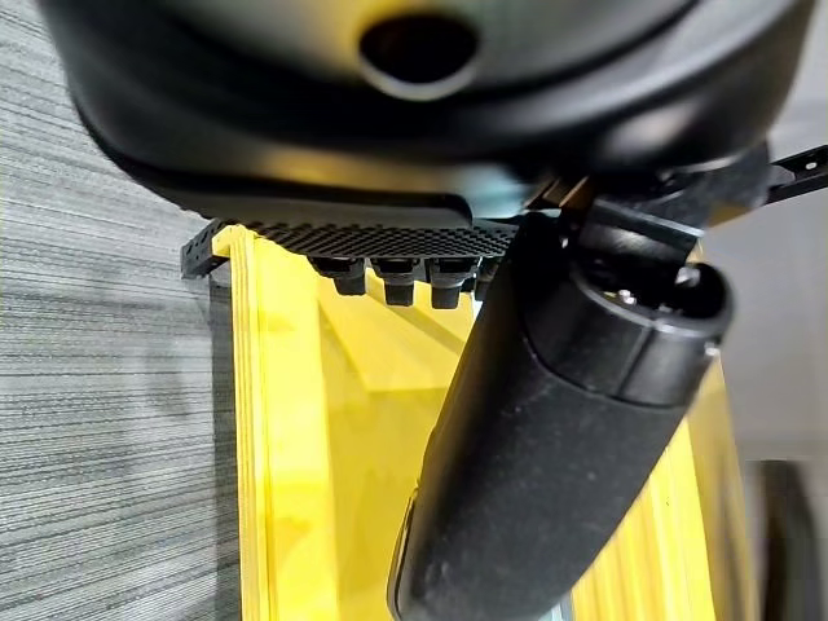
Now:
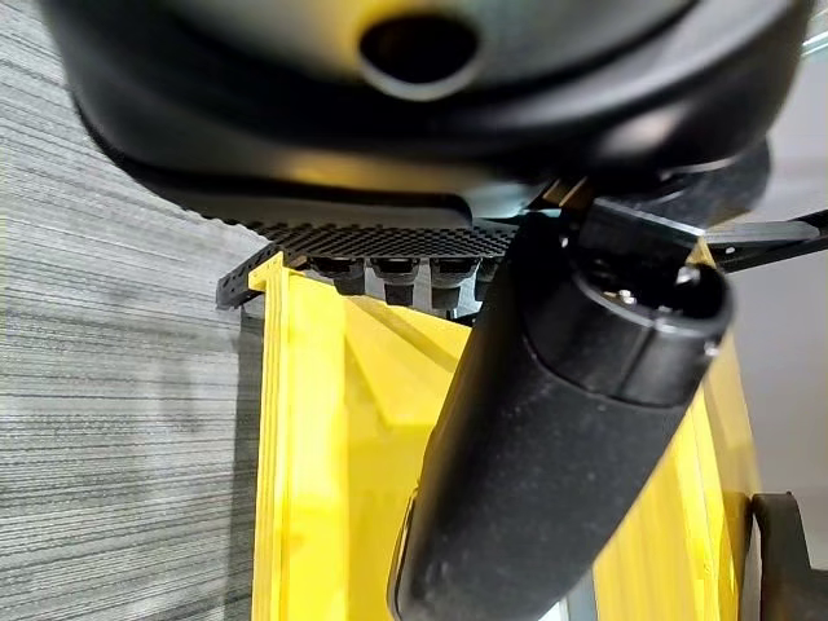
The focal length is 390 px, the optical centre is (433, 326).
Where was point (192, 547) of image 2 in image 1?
[177, 519]
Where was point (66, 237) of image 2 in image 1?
[12, 207]
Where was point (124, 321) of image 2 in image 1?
[84, 294]
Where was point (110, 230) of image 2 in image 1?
[60, 198]
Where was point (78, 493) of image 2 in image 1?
[54, 471]
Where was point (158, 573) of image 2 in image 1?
[145, 545]
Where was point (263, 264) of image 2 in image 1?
[225, 228]
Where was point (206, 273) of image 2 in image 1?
[168, 241]
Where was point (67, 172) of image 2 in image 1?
[8, 136]
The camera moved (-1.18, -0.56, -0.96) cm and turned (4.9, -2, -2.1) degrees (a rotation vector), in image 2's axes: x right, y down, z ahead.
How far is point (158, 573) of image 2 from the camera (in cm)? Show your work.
Match in image 1: (145, 545)
Lens distortion: small
Without the rotation = (145, 545) rotated by (-4.9, 2, 2.1) degrees = (143, 574)
Parallax in x = 143 - 158 = -15 px
Pixels from centre = 143 - 433 = -290 px
Depth = (focal length · move right - pixels from centre · move ahead) / parallax = (390 · (-1.18) - (-290) · (-0.96)) / (-15) = (-460.2 - 278.4) / (-15) = -738.6 / (-15) = 49.2 cm
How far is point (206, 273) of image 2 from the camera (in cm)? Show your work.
Match in image 1: (168, 241)
Lens distortion: small
Without the rotation = (168, 241) rotated by (-4.9, 2, 2.1) degrees = (194, 268)
Parallax in x = 194 - 206 = -12 px
Pixels from centre = 194 - 433 = -239 px
Depth = (focal length · move right - pixels from centre · move ahead) / parallax = (390 · (-1.18) - (-239) · (-0.96)) / (-12) = (-460.2 - 229.44) / (-12) = -689.64 / (-12) = 57.5 cm
